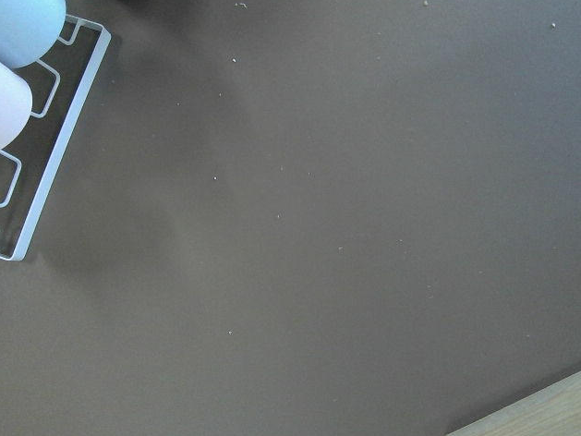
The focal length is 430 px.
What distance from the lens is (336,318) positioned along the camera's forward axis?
36.2cm

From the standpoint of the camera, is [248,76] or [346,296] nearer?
[346,296]

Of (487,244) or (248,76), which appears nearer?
(487,244)

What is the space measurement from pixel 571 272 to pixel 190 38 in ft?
1.291

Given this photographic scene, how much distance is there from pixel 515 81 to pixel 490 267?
166mm

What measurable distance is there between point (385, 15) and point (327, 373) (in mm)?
323

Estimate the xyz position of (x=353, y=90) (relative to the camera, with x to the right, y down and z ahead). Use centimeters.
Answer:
(5.7, -11.5, 38.7)

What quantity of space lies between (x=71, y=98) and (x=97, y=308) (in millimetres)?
196

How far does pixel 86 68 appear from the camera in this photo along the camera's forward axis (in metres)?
0.405

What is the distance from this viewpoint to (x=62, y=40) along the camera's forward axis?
0.395 meters

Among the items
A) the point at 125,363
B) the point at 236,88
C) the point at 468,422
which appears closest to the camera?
the point at 468,422

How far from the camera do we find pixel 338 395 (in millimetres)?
353

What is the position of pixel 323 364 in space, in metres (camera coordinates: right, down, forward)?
(0.028, 0.122, 0.358)

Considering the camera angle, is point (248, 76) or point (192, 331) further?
point (248, 76)

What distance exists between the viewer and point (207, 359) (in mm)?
365

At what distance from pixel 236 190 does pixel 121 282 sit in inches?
5.08

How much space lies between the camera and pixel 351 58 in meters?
0.391

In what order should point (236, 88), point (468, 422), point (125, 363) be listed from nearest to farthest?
point (468, 422) → point (125, 363) → point (236, 88)

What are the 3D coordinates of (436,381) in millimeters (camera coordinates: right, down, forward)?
(119, 134, 349)

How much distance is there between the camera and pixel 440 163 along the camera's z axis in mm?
373

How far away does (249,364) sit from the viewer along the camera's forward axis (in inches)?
14.25

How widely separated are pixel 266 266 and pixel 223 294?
0.044 meters

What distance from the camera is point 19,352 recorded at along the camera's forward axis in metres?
0.378
